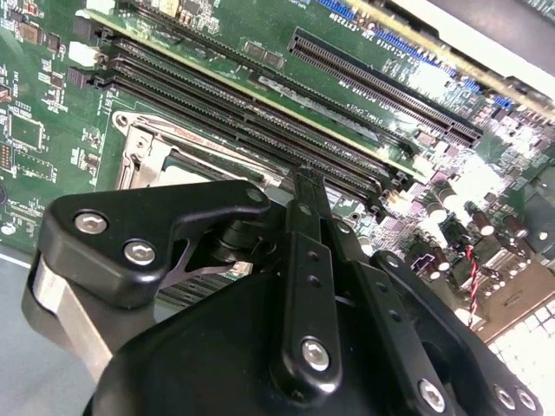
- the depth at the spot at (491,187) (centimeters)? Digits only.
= 16.7
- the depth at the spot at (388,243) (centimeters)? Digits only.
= 19.0
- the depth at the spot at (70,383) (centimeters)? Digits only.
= 17.9
